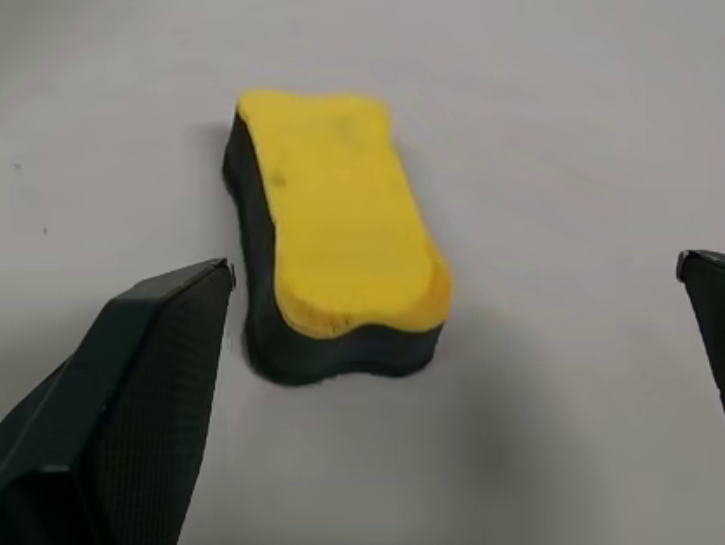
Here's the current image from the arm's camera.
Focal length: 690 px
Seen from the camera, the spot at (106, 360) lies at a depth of 6.9 cm.
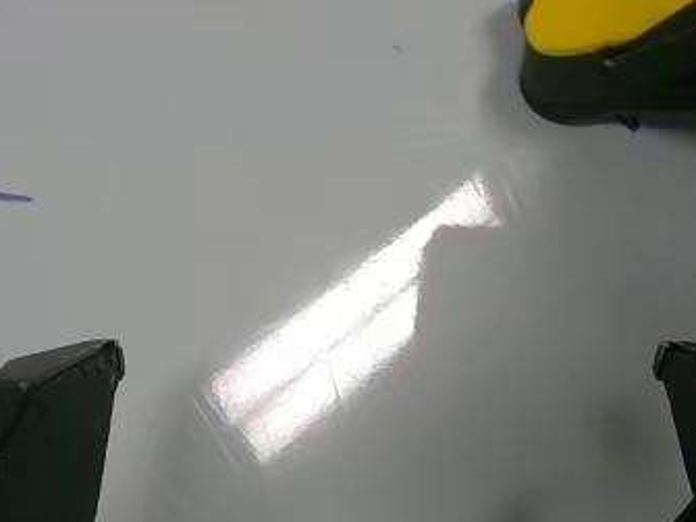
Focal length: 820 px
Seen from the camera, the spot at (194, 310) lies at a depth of 14.6 cm.
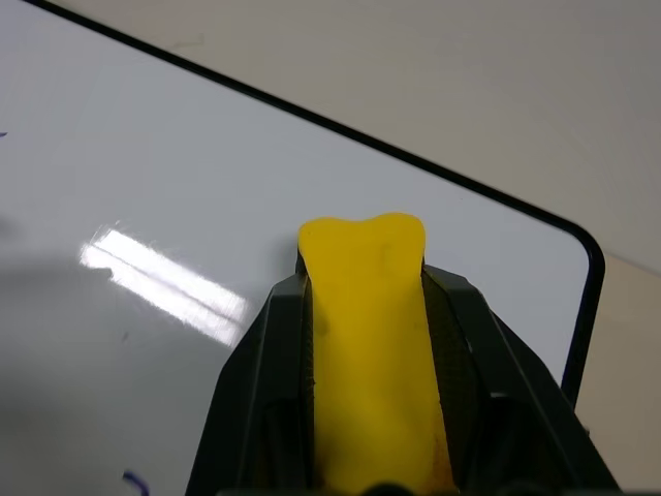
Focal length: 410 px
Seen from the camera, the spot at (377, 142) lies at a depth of 14.5 cm.
